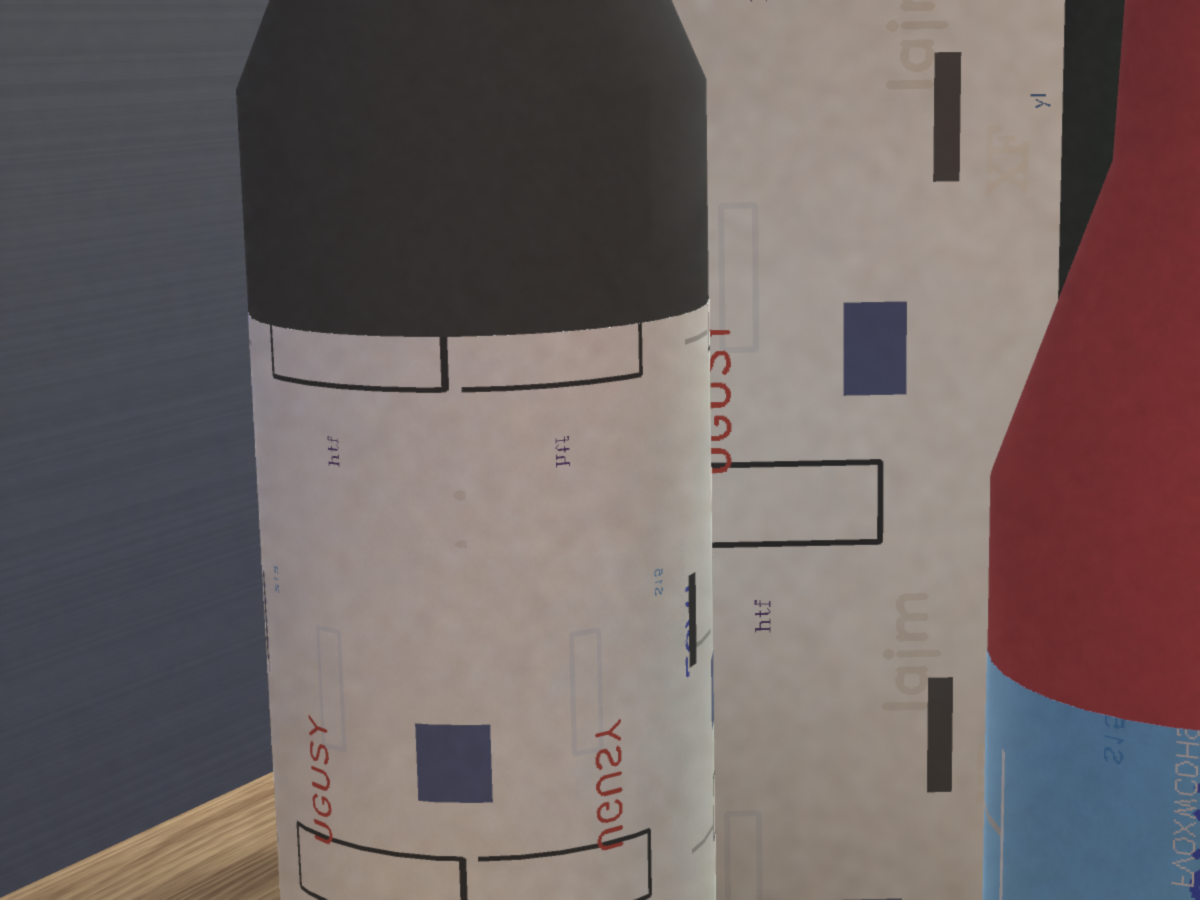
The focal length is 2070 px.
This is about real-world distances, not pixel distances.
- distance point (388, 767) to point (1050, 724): 12cm
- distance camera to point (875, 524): 44cm
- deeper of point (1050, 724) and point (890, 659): Point (890, 659)
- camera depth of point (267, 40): 32cm
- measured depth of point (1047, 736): 25cm
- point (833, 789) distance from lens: 45cm
